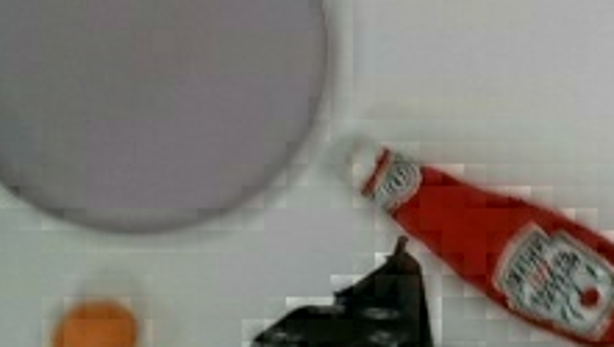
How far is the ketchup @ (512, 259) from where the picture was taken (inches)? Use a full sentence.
The ketchup @ (512, 259) has a depth from the camera of 19.7 inches.
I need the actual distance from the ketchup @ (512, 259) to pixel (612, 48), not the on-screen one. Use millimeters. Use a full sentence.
Going straight from the ketchup @ (512, 259) to pixel (612, 48) covers 163 millimeters.
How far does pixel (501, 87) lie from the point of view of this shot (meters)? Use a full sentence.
Along the camera's viewing axis, pixel (501, 87) is 0.554 meters out.
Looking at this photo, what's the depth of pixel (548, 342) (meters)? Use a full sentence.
In this image, the depth of pixel (548, 342) is roughly 0.553 meters.
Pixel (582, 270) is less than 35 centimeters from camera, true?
no
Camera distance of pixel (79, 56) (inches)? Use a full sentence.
The z-distance from the camera to pixel (79, 56) is 22.1 inches.
